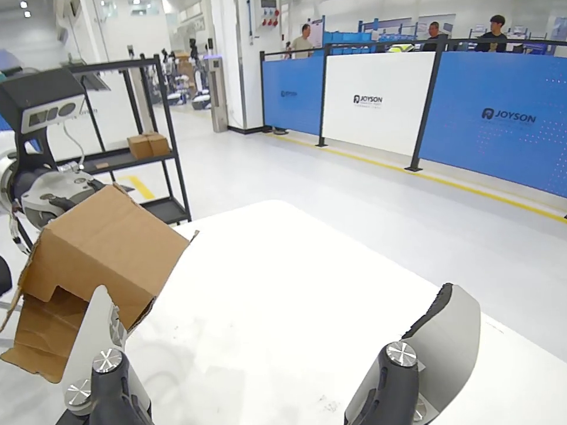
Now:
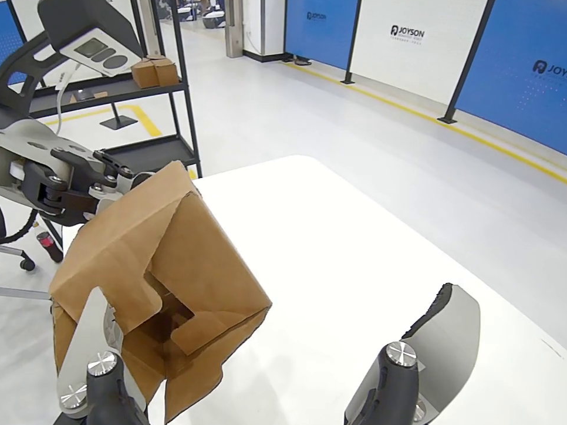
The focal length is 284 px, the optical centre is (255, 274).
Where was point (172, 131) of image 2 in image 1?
[166, 194]
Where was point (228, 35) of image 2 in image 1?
[213, 114]
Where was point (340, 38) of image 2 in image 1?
[312, 109]
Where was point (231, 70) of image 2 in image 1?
[218, 142]
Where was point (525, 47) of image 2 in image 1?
[469, 99]
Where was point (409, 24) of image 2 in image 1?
[368, 93]
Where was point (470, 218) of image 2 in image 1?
[443, 248]
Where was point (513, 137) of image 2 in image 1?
[473, 175]
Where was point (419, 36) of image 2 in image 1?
[378, 101]
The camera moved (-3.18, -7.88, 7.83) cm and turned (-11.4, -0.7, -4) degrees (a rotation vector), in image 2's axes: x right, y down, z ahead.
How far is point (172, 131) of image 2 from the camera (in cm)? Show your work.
Match in image 1: (166, 194)
Lens distortion: small
With the camera's turn undone = (166, 194) rotated by (11.4, 0.7, 4) degrees = (171, 122)
Shift in y = 122 - 131 = -9 px, too small to triangulate
Depth: about 238.0 cm
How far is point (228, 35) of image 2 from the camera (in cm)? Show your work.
Match in image 1: (213, 114)
Lens distortion: too large to triangulate
Depth: about 378.6 cm
